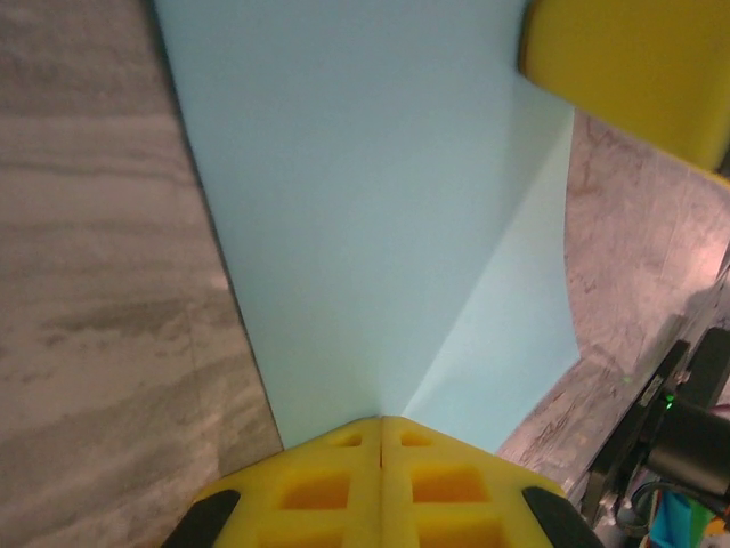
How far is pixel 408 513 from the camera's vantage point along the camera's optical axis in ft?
0.188

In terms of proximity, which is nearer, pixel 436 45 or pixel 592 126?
pixel 436 45

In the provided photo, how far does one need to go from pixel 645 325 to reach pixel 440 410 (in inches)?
8.45

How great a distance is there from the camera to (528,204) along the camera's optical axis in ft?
0.369

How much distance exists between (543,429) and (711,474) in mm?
222

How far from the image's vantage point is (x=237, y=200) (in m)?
0.055

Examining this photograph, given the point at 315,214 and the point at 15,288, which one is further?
the point at 315,214

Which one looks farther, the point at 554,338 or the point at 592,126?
the point at 554,338

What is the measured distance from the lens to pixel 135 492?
0.189 ft

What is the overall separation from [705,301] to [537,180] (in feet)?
1.545

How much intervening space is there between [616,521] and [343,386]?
0.383m

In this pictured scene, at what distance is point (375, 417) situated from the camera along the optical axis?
0.303 feet

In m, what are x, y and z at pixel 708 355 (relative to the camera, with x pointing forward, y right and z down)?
(0.475, 0.363, 0.087)

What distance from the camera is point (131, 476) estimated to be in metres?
0.057

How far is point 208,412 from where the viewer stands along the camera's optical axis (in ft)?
0.203

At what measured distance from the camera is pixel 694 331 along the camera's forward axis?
469mm

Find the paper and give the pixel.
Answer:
(365, 206)

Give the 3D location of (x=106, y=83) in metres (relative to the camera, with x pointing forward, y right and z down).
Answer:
(0.042, -0.025, -0.018)
